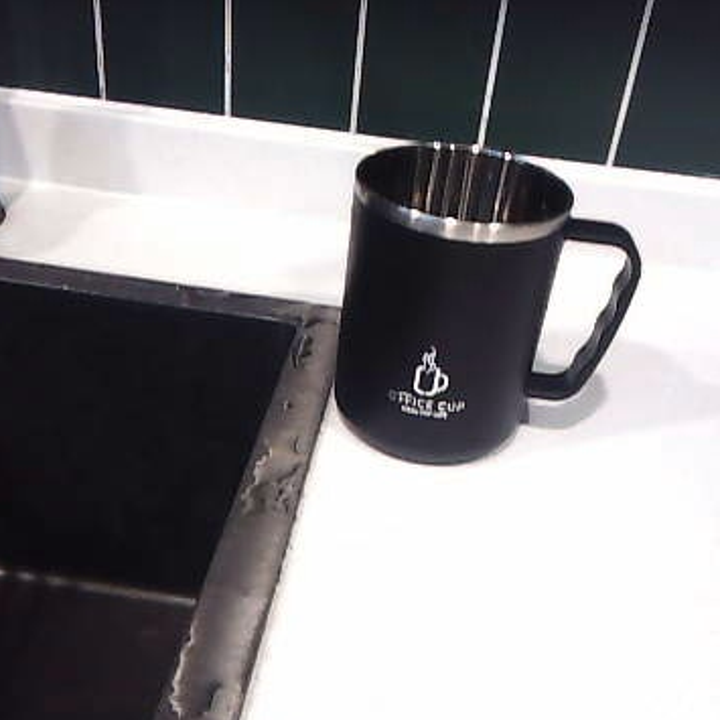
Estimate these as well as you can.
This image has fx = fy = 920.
### Hey, how wide's the mug? In inches, please.
4 inches

### Tell me the distance from the viewpoint to the small white logo @ column 428, row 378. In inches, please.
14 inches

### Along the viewing direction, how far away is the mug? In inches, please.
13 inches

